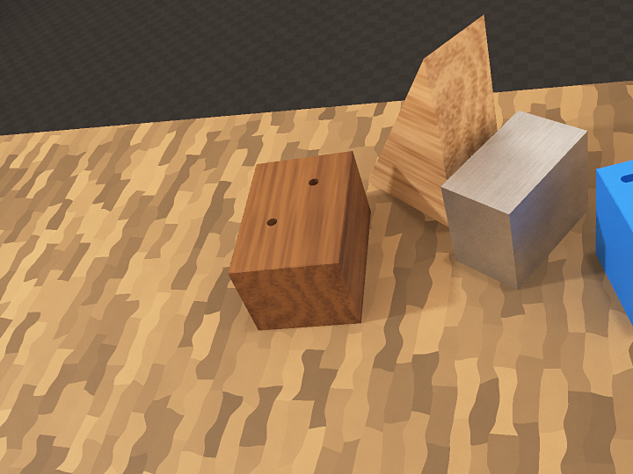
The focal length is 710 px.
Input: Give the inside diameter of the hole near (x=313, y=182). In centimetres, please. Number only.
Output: 0.6
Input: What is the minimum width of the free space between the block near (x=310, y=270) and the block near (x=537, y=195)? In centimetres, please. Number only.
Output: 5.0
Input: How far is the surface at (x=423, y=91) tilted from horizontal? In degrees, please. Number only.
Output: 90
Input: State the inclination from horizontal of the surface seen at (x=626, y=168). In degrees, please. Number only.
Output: 0
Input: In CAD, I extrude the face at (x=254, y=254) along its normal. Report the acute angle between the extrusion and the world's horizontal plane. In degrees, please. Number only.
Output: 90
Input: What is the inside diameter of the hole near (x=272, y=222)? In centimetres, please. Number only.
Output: 0.6
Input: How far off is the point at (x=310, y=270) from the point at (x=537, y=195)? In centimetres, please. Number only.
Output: 11.5
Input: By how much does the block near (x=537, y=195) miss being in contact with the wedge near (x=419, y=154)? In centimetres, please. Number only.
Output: 0.8
